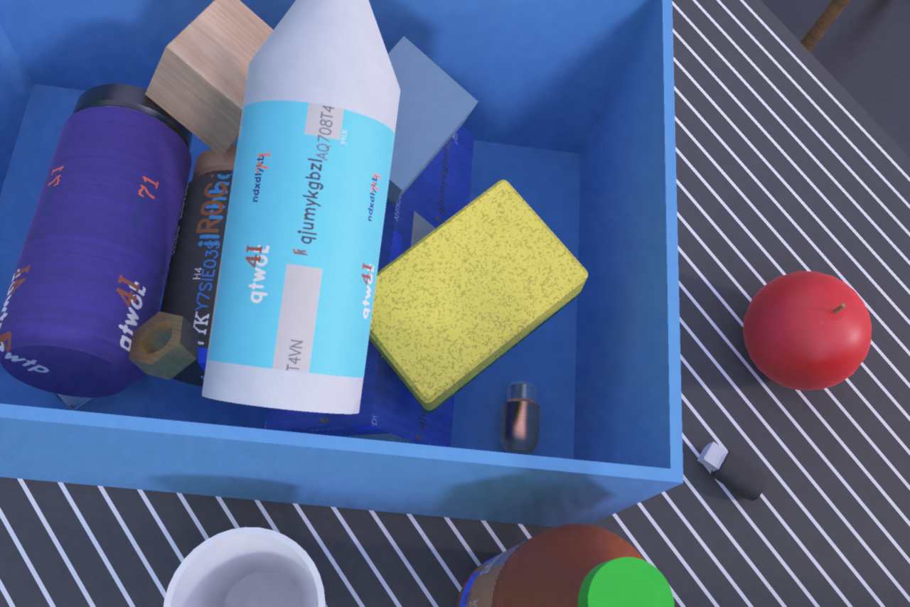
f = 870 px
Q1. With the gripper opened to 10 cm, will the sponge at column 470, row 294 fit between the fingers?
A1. yes

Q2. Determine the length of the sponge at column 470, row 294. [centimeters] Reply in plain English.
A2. Looks like 10.1 cm.

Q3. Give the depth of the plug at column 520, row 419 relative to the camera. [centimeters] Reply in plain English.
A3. It's roughly 50.7 cm from the lens.

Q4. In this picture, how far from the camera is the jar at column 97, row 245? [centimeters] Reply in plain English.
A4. 39.3 cm or so.

